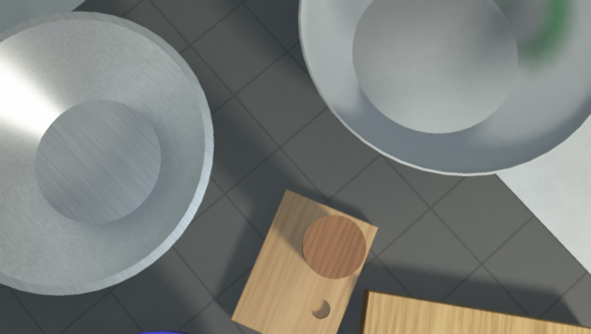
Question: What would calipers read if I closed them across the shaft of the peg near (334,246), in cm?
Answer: 2.7

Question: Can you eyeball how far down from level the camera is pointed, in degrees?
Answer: 81

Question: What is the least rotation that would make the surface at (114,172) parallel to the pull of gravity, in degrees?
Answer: 90

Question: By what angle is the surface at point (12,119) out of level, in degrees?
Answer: 49

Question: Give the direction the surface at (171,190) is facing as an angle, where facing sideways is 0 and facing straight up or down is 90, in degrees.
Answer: 41

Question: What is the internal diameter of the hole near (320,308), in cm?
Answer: 1.0

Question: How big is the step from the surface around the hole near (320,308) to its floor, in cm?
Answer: 0.4

